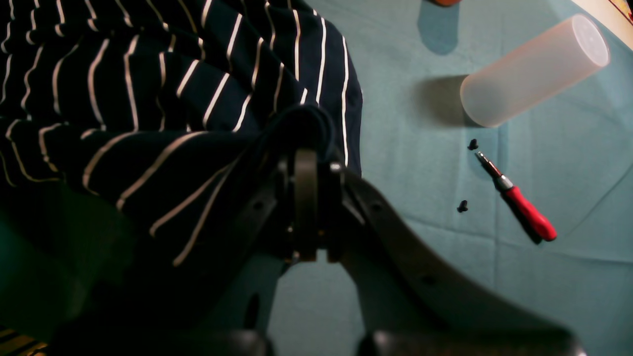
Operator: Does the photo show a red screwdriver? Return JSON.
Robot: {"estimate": true}
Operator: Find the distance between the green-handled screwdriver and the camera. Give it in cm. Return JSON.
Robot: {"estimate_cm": null}
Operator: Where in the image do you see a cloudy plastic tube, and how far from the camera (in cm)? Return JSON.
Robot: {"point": [531, 71], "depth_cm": 29.8}
